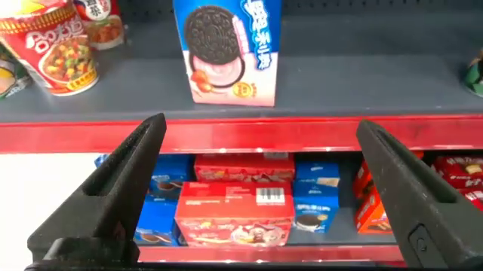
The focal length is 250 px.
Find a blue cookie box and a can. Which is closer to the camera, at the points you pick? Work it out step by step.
Blue cookie box: at (156, 224), depth ≈ 53.3 cm
Can: at (42, 31), depth ≈ 25.1 cm
Comparison: 25.1 < 53.3
Closer: can
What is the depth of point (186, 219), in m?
0.472
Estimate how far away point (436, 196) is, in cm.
8.1
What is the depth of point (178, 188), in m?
0.555
